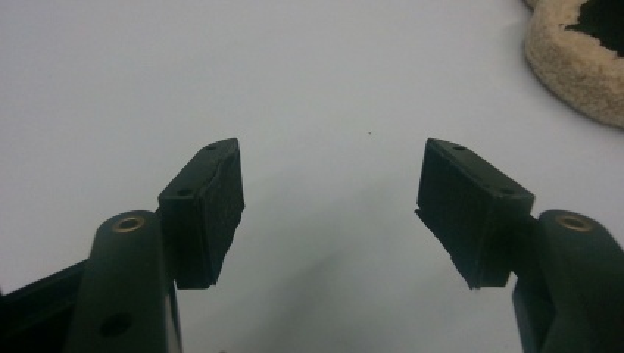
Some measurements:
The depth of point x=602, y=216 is 151 millimeters.
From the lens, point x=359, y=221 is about 149 millimeters away.
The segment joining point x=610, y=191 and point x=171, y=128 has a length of 232 millimeters.
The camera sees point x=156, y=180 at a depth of 160 millimeters.
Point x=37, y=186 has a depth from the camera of 157 millimeters.
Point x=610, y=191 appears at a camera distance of 159 millimeters.
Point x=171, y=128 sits 180 millimeters from the camera.
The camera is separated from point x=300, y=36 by 231 millimeters.
